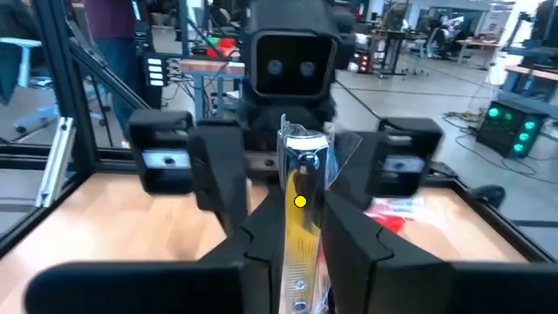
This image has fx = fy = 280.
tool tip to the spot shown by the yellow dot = 1cm.
